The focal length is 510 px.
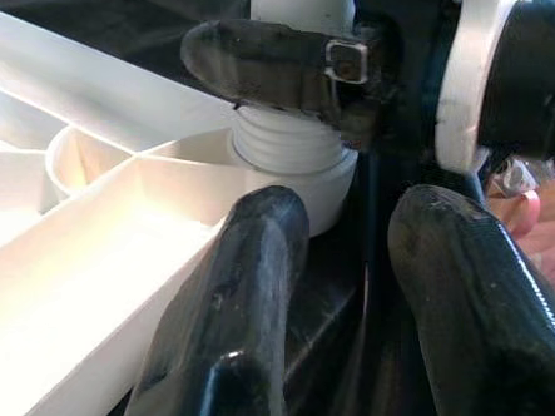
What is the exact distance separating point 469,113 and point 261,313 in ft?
0.26

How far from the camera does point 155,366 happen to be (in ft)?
0.21

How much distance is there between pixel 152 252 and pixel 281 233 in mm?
110

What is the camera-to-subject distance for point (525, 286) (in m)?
0.06

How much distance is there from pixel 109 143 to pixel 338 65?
0.10 metres

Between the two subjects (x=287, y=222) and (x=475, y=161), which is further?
(x=475, y=161)

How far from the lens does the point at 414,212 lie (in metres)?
0.09

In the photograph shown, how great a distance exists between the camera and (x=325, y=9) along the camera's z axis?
151mm

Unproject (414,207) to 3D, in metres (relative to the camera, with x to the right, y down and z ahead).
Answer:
(0.025, 0.000, 0.090)

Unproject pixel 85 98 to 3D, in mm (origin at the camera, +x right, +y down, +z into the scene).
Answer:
(-93, -53, 247)

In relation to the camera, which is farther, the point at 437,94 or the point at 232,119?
the point at 232,119

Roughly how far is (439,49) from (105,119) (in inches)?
6.48

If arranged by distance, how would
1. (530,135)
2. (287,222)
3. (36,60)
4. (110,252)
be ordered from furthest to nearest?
(36,60) > (110,252) > (530,135) > (287,222)

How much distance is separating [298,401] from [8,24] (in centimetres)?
23.1

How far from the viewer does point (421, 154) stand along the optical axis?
0.14 metres

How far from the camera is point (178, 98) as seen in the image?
219 millimetres

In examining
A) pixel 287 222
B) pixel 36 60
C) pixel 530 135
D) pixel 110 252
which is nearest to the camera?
pixel 287 222

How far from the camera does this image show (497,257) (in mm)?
66

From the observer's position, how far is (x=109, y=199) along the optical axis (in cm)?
17.3

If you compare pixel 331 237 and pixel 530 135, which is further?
pixel 331 237

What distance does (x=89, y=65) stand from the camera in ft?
0.79

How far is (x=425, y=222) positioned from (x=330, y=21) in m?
0.09

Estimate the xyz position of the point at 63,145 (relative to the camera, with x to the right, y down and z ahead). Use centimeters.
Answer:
(-8.2, -2.4, 19.6)
